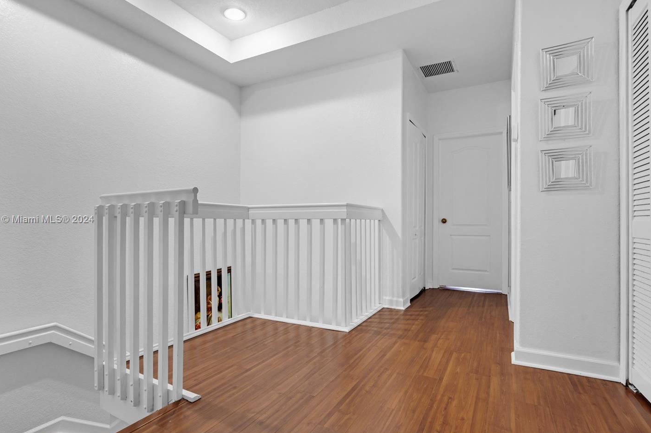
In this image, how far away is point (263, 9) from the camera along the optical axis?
335 cm

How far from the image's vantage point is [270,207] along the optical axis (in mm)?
3089

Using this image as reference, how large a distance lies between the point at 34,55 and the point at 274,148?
2361 millimetres

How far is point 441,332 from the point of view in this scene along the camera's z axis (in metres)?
2.83

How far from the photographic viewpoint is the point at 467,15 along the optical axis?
307 cm

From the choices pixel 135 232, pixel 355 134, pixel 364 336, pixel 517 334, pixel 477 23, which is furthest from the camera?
pixel 355 134

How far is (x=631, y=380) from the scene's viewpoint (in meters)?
1.84

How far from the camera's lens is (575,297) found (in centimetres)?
204

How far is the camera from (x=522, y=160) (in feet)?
7.26

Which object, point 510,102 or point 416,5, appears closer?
point 416,5

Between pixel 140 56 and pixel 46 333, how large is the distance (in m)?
2.42

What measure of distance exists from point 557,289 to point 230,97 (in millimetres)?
3874

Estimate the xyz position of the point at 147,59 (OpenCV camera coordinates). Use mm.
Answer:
(-1652, -1454, 3369)

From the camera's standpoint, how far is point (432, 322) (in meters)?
3.12

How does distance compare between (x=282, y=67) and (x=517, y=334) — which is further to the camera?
(x=282, y=67)

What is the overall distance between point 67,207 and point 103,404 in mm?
1475

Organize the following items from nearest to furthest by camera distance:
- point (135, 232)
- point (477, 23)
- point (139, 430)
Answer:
1. point (139, 430)
2. point (135, 232)
3. point (477, 23)

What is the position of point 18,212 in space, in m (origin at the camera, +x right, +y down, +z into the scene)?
(-2.06, -0.03, 2.41)

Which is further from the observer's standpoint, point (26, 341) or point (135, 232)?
point (26, 341)

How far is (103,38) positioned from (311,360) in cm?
302

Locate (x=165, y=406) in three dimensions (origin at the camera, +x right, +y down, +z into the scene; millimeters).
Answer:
(-739, 881, 1664)

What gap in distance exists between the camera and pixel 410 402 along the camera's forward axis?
5.63 ft

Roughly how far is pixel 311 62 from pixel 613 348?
3.49 m
